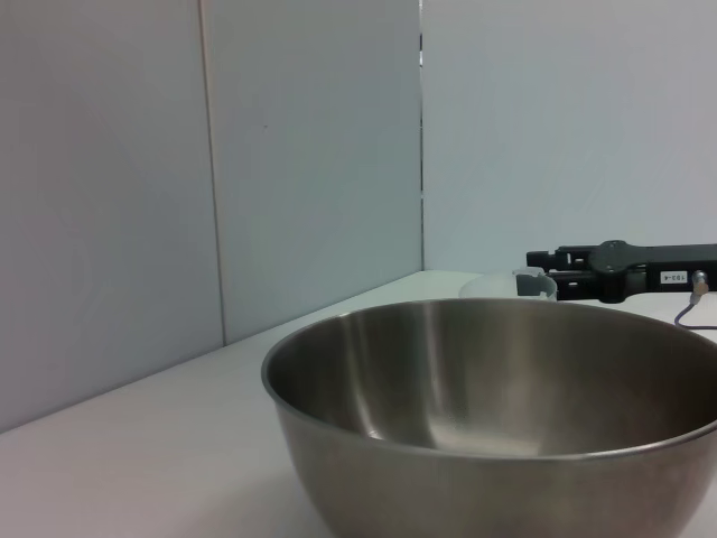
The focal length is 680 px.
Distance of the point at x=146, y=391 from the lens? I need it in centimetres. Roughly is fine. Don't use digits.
fifty-five centimetres
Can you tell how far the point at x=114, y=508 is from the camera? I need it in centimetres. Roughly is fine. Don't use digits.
thirty-seven centimetres
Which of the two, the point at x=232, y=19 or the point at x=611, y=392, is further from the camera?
the point at x=232, y=19
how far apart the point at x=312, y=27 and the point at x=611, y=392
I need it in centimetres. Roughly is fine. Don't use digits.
fifty centimetres
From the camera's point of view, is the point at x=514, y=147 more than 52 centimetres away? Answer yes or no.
yes
